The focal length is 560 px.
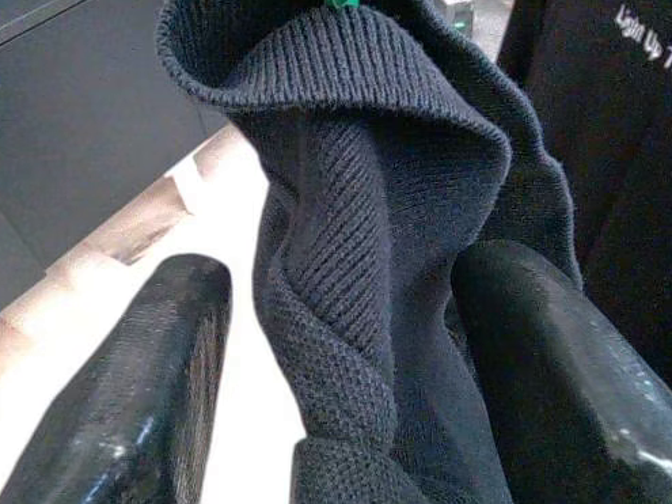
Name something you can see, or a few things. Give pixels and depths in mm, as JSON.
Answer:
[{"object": "knit collar", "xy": [372, 262], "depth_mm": 75}]

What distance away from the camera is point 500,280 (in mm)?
88

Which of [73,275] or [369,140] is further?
[73,275]

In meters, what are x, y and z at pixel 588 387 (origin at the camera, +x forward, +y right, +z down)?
(0.063, 0.028, 0.015)

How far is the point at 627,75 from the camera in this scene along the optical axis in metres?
0.338

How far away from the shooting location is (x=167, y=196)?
4.028 feet

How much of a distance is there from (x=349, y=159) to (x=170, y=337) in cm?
3.3

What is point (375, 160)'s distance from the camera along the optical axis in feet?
0.256

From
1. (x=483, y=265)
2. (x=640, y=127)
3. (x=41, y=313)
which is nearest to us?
(x=483, y=265)

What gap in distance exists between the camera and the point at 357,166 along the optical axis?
0.075 m

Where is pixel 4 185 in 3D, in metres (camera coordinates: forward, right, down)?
(0.739, -0.460, -0.092)

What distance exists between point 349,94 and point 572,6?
1.244 ft

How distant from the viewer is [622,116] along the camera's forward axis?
1.133 ft

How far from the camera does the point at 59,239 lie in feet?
2.780

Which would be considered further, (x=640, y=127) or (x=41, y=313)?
(x=41, y=313)

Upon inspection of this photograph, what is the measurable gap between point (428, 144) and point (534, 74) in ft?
1.328

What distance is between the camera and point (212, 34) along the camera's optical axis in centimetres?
7.6

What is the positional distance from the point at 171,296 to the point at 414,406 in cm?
4.8
